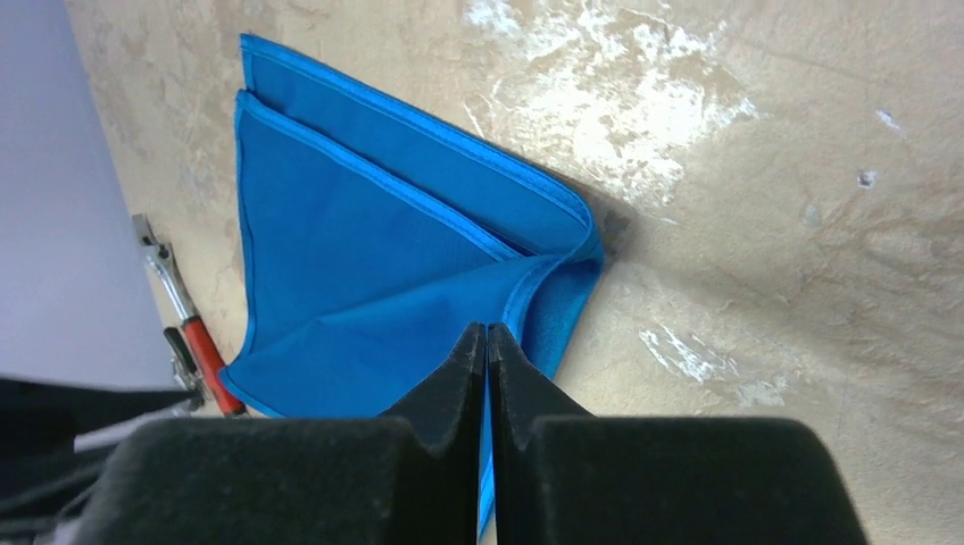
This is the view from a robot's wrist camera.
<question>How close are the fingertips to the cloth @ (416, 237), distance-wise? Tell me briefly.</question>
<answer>Measured at the fingertips, my distance to the cloth @ (416, 237) is 9.0 centimetres.</answer>
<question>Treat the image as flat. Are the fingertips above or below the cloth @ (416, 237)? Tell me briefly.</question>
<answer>In the image, the fingertips are below the cloth @ (416, 237).</answer>
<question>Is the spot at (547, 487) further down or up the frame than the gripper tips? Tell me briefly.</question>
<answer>The spot at (547, 487) is further down in the frame.</answer>
